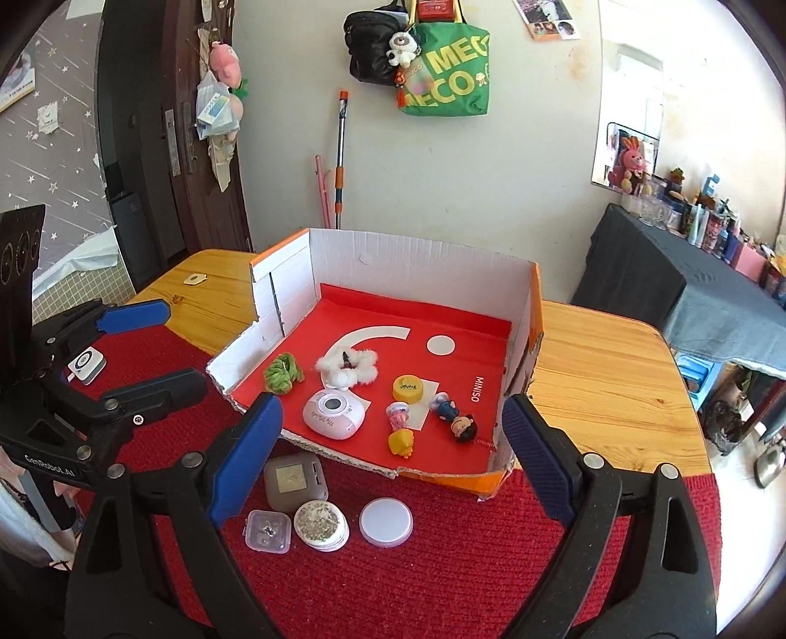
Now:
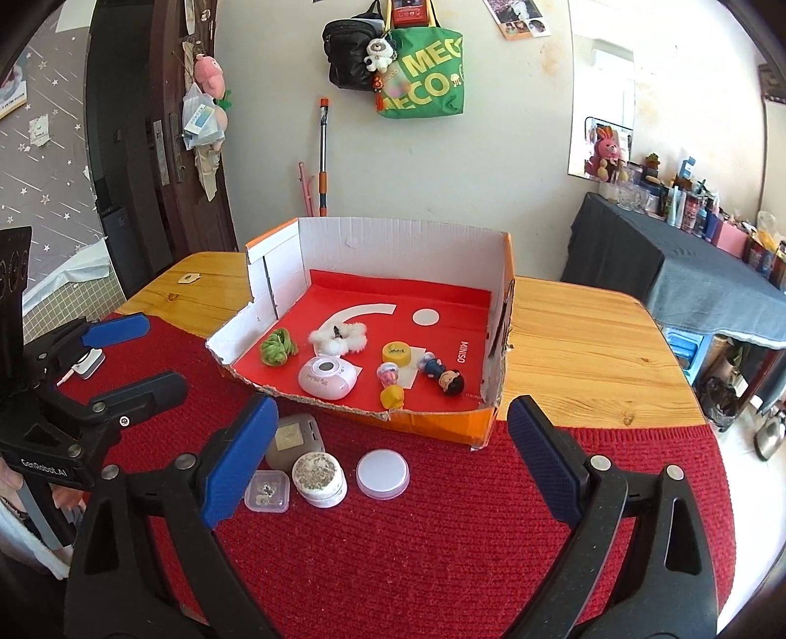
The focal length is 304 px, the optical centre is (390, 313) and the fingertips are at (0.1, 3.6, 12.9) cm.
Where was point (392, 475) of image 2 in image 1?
[396, 526]
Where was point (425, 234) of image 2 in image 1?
[445, 256]
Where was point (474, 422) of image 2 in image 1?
[484, 481]
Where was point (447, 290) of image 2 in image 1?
[465, 316]
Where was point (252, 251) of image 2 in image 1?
[258, 268]
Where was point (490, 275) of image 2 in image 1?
[512, 305]
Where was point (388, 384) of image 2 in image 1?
[397, 427]
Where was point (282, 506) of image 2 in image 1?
[283, 548]
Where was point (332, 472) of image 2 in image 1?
[335, 524]
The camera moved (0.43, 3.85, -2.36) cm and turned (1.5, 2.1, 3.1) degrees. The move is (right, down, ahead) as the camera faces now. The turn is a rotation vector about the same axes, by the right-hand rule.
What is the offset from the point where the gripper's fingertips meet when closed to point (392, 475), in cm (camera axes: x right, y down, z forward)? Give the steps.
Same point in image 1: (396, 526)
Lens distortion: too large to triangulate
Depth ≈ 19.6 cm
Right of the camera ≈ 0.2 cm
Down from the camera ≈ 11.7 cm
Offset = (right, down, depth) − fingertips = (0.2, 11.7, 19.6) − (0.1, 3.6, 12.9) = (0.1, 8.1, 6.7) cm
Between the fingers? no
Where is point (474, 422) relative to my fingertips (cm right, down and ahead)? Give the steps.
Same point in image 1: (484, 481)
Lens distortion: too large to triangulate
Depth ≈ 19.8 cm
Right of the camera ≈ 5.9 cm
Down from the camera ≈ 7.6 cm
Offset = (right, down, depth) − fingertips = (5.9, 7.6, 19.8) − (0.1, 3.6, 12.9) = (5.8, 4.0, 6.9) cm
Between the fingers? no
